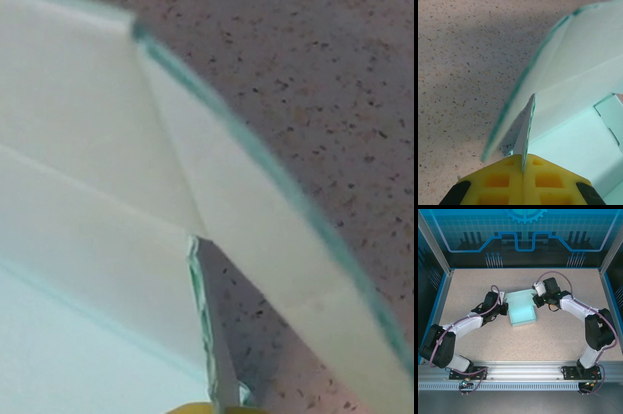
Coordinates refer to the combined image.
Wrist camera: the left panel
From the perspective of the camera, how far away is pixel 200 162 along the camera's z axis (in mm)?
61

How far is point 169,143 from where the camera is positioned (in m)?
0.061

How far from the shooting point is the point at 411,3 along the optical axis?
0.804 ft

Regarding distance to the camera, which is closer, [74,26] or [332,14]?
[74,26]

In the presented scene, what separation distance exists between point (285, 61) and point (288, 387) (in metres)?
0.132

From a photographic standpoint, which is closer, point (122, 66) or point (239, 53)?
point (122, 66)

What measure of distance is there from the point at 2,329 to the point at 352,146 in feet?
0.499

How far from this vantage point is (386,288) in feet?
0.688

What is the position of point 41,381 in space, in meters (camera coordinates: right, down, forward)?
(-0.061, 0.064, 0.212)

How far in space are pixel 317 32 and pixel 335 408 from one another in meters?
0.152

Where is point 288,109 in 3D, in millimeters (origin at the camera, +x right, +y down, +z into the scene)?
(33, -40, 239)

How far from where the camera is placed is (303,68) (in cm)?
24.4

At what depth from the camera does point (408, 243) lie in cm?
21.3

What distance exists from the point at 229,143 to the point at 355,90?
0.194m

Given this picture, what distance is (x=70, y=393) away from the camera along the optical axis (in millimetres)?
209

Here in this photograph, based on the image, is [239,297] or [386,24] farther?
[386,24]

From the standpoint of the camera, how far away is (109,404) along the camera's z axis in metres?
0.206
